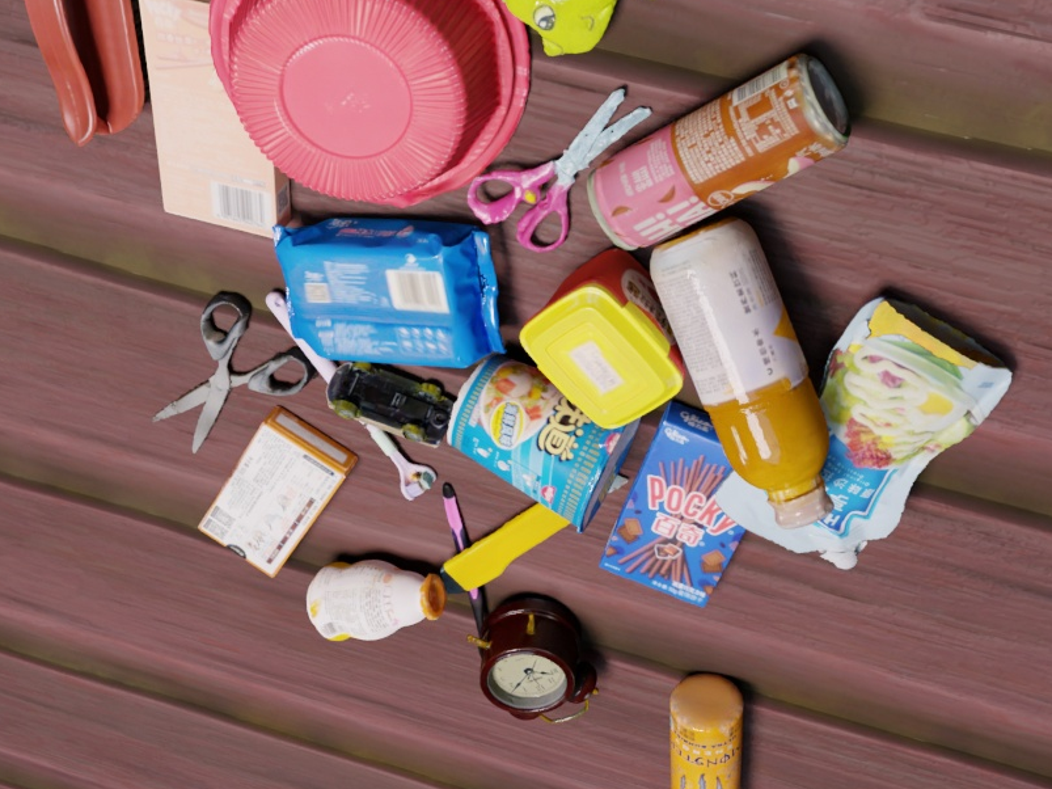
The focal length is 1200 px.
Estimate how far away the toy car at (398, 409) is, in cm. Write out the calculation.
Edge pixels: (327, 379), (449, 420)
Physical size parallel to the image plane: about 9.2 cm
Size in the image = sqrt((449 - 327)^2 + (420 - 379)^2) = 129 px
Depth = focal length * physical size / size in the image = 1200 * 9.2 / 129 = 85.6 cm
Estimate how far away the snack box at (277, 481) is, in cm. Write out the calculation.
Edge pixels: (318, 429), (236, 553)
Physical size parallel to the image plane: about 11.9 cm
Size in the image = sqrt((318 - 236)^2 + (553 - 429)^2) = 149 px
Depth = focal length * physical size / size in the image = 1200 * 11.9 / 149 = 95.8 cm
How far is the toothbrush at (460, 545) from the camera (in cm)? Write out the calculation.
Edge pixels: (447, 483), (484, 633)
Physical size parallel to the image plane: about 12.4 cm
Size in the image = sqrt((484 - 447)^2 + (633 - 483)^2) = 154 px
Depth = focal length * physical size / size in the image = 1200 * 12.4 / 154 = 96.6 cm
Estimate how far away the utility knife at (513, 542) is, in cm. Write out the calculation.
Edge pixels: (447, 588), (560, 515)
Physical size parallel to the image plane: about 10.2 cm
Size in the image = sqrt((560 - 447)^2 + (588 - 515)^2) = 135 px
Depth = focal length * physical size / size in the image = 1200 * 10.2 / 135 = 90.7 cm
